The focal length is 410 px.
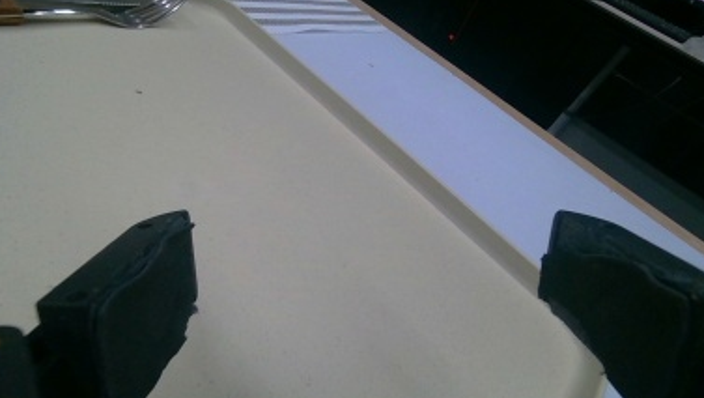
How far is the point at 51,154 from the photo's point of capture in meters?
0.168

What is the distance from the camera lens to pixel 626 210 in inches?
14.69

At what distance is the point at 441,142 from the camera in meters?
0.327

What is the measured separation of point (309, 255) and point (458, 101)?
0.913 feet

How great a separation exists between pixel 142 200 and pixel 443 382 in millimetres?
148

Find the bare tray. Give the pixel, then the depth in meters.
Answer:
(221, 165), 0.206 meters

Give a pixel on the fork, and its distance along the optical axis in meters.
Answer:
(140, 10), 0.280 meters

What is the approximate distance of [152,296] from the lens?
7.1cm

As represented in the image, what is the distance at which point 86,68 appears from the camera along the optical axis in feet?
0.710

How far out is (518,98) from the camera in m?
1.659

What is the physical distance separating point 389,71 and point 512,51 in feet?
4.783

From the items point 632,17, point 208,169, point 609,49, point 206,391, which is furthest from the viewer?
point 609,49

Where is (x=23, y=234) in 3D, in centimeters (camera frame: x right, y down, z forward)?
(-11.8, 1.3, 14.0)

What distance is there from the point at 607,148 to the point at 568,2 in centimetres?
70.6

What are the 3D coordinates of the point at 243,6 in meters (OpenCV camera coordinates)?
(-0.100, -0.176, 0.368)

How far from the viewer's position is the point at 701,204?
1426 millimetres

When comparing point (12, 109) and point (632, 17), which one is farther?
point (632, 17)

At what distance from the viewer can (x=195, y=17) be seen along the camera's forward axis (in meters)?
0.308

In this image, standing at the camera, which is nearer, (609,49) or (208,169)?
(208,169)
